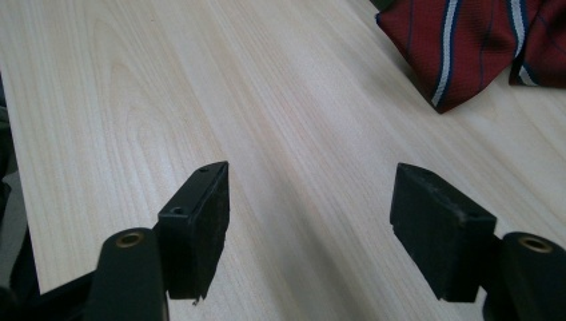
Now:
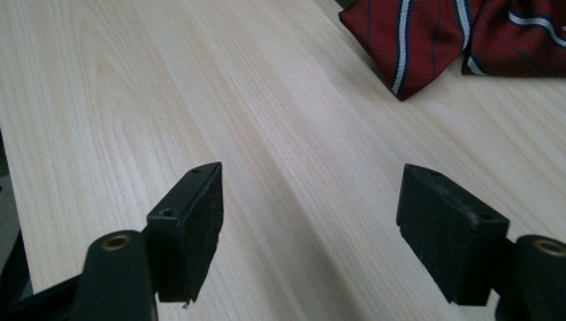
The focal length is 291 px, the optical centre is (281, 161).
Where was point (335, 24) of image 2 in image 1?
[368, 25]
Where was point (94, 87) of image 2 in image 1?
[107, 89]
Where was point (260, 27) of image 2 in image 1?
[285, 27]
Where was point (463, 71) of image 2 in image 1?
[512, 81]
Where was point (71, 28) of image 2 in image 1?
[84, 25]
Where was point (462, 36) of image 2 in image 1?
[515, 43]
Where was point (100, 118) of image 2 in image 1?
[114, 123]
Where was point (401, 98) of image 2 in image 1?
[440, 110]
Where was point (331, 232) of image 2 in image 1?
[360, 259]
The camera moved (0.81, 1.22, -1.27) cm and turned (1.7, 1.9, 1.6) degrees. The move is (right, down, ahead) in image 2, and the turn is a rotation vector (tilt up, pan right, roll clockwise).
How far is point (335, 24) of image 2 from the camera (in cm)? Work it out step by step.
Same point in image 1: (368, 25)
Lens distortion: small
Corrected for the turn = (368, 25) rotated by (-1.7, -1.9, -1.6) degrees = (353, 34)
Disparity in x = 353 - 335 = 18 px
Pixels from centre = 353 - 281 = 72 px
Depth = (focal length × move right - pixels from centre × move ahead) / disparity = (291 × 0.81 - 72 × (-1.27)) / 18 = (235.71 - (-91.44)) / 18 = 327.15 / 18 = 18.2 cm
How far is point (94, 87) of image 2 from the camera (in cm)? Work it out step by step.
Same point in image 1: (107, 89)
Lens distortion: small
Corrected for the turn = (107, 89) rotated by (-1.7, -1.9, -1.6) degrees = (93, 102)
Disparity in y = 102 - 87 = 15 px
Pixels from centre = 102 - 161 = -59 px
Depth = (focal length × move down - pixels from centre × move ahead) / disparity = (291 × 1.22 - (-59) × (-1.27)) / 15 = (355.02 - 74.93) / 15 = 280.09 / 15 = 18.7 cm
